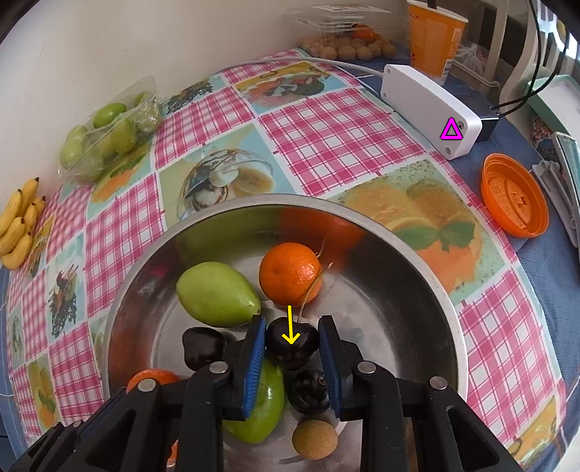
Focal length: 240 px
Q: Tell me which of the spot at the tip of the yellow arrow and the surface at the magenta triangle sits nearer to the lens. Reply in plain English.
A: The spot at the tip of the yellow arrow is nearer.
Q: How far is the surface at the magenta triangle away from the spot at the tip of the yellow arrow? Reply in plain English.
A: It comes to 21 centimetres.
